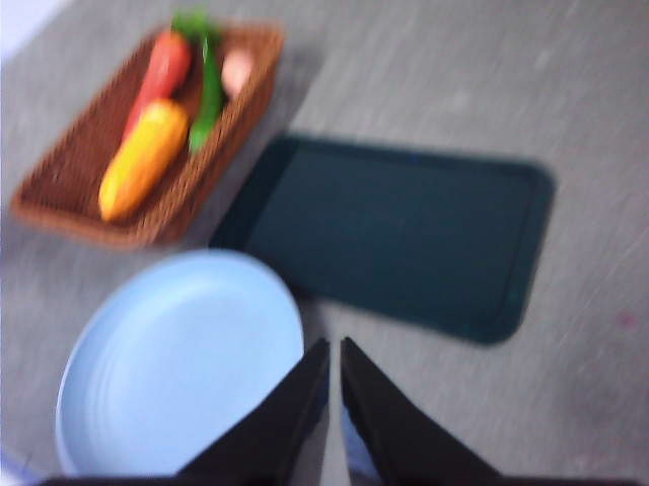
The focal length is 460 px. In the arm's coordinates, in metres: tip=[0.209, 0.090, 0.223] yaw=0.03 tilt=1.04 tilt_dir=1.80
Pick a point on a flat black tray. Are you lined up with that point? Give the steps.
Flat black tray: at (397, 234)
Where the gripper would land if it went straight down: (436, 479)
Offset right in the picture ≈ -0.008 m
Offset up in the picture ≈ 0.178 m
Picture right, in the arm's axes = (cos(yaw), sin(yaw)) = (cos(0.03), sin(0.03)) = (1.000, 0.030)
Picture up, in the arm's axes = (-sin(yaw), cos(yaw)) = (-0.030, 1.000)
Move = offset right × picture right + offset up × picture up = -0.008 × (1.000, 0.030) + 0.178 × (-0.030, 1.000) = (-0.013, 0.178) m
Target = tip + move = (0.209, 0.090) + (-0.013, 0.178) = (0.196, 0.268) m
Length of the move = √((-0.013)² + 0.178²) = 0.178 m
Lined up (within 0.02 m)? 0.178 ≥ 0.02, so no
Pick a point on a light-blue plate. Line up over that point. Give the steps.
Light-blue plate: at (178, 359)
Where the gripper would land if it went straight down: (436, 479)
Offset right in the picture ≈ -0.192 m
Offset up in the picture ≈ 0.093 m
Picture right, in the arm's axes = (cos(yaw), sin(yaw)) = (cos(0.03), sin(0.03)) = (1.000, 0.030)
Picture up, in the arm's axes = (-sin(yaw), cos(yaw)) = (-0.030, 1.000)
Move = offset right × picture right + offset up × picture up = -0.192 × (1.000, 0.030) + 0.093 × (-0.030, 1.000) = (-0.195, 0.087) m
Target = tip + move = (0.209, 0.090) + (-0.195, 0.087) = (0.014, 0.177) m
Length of the move = √((-0.195)² + 0.087²) = 0.214 m
Lined up before moving (within 0.02 m)? 0.214 ≥ 0.02, so no
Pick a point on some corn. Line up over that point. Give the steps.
Corn: at (143, 158)
Where the gripper would land if it went straight down: (436, 479)
Offset right in the picture ≈ -0.243 m
Offset up in the picture ≈ 0.286 m
Picture right, in the arm's axes = (cos(yaw), sin(yaw)) = (cos(0.03), sin(0.03)) = (1.000, 0.030)
Picture up, in the arm's axes = (-sin(yaw), cos(yaw)) = (-0.030, 1.000)
Move = offset right × picture right + offset up × picture up = -0.243 × (1.000, 0.030) + 0.286 × (-0.030, 1.000) = (-0.252, 0.279) m
Target = tip + move = (0.209, 0.090) + (-0.252, 0.279) = (-0.043, 0.369) m
Length of the move = √((-0.252)² + 0.279²) = 0.376 m
Lined up before moving (within 0.02 m)? 0.376 ≥ 0.02, so no
